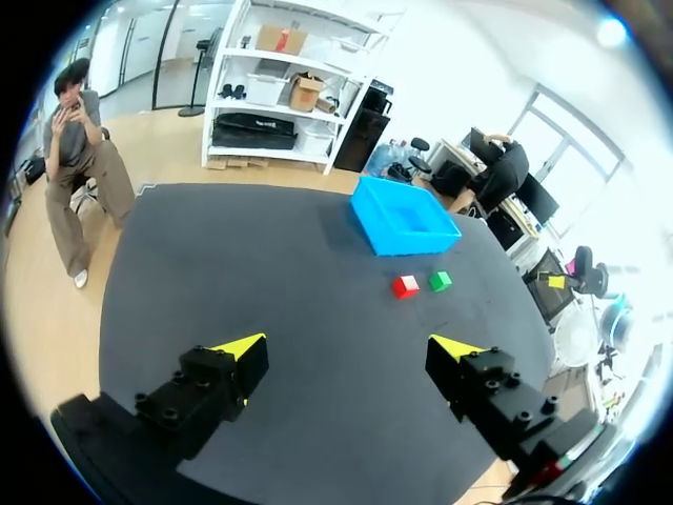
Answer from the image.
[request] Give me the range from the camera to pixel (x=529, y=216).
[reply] Pixel (x=529, y=216) sits about 1.963 m away.
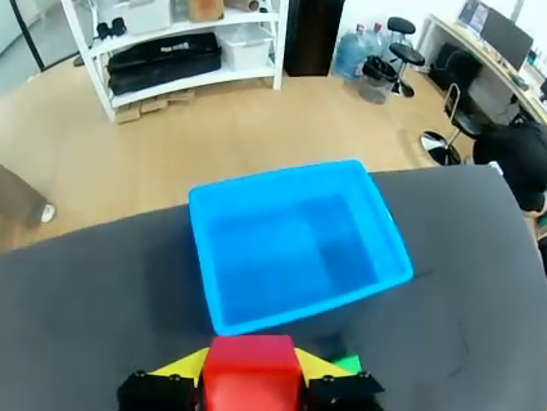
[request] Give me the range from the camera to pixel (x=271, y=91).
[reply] Pixel (x=271, y=91) sits about 1.697 m away.
